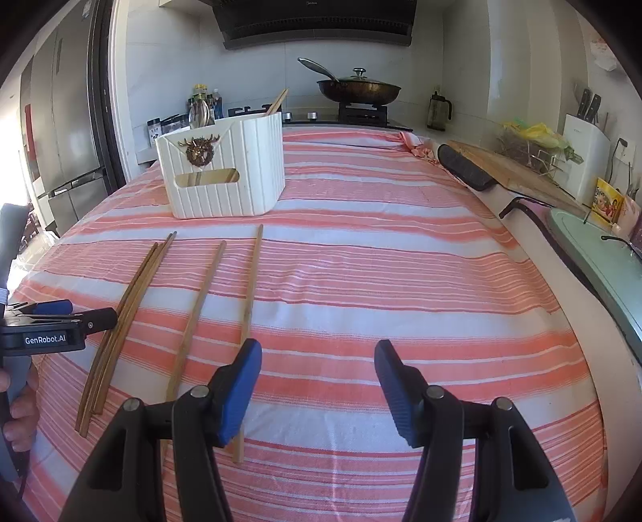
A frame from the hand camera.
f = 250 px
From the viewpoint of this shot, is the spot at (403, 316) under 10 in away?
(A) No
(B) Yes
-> B
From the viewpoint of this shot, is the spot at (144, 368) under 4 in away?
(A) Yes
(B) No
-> B
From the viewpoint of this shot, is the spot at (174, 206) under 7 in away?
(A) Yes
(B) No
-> B
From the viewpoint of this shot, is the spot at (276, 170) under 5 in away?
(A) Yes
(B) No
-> B
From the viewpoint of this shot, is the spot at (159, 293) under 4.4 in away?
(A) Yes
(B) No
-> B
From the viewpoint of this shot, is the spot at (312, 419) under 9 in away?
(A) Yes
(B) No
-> A
